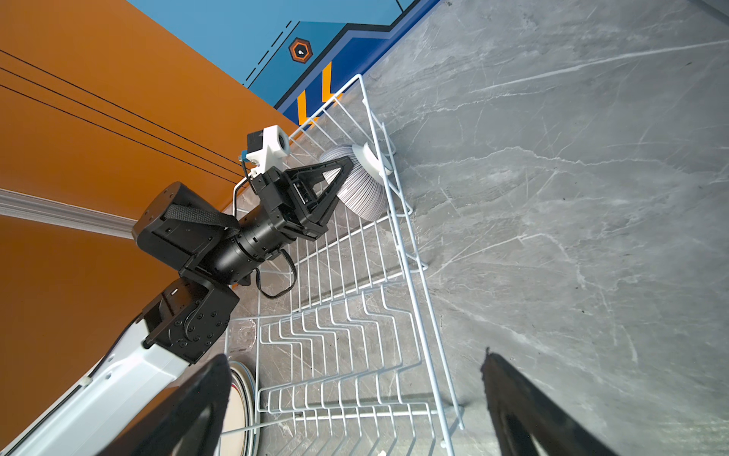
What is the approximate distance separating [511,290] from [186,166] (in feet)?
2.538

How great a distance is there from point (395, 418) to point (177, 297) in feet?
0.946

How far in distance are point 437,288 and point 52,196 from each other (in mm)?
977

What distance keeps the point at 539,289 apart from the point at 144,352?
392mm

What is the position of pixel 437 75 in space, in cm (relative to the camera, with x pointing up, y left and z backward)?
(22.2, -13.3, -41.7)

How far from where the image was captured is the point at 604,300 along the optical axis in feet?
0.761

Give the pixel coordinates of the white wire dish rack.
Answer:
(410, 253)

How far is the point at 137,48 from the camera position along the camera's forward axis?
0.453m

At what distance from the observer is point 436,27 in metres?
0.445

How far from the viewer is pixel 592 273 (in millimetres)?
241

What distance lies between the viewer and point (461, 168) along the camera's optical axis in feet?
1.150

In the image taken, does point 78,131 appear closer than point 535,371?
No

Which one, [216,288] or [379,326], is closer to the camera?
[216,288]

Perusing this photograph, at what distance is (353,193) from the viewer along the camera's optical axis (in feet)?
1.044

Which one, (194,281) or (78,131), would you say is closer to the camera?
(194,281)

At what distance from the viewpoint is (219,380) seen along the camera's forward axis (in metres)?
0.088

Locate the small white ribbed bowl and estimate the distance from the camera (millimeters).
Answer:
(365,193), 331 millimeters

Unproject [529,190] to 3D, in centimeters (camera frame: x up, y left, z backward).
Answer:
(3.3, -19.8, -29.2)

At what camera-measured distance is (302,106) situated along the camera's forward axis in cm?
61.1
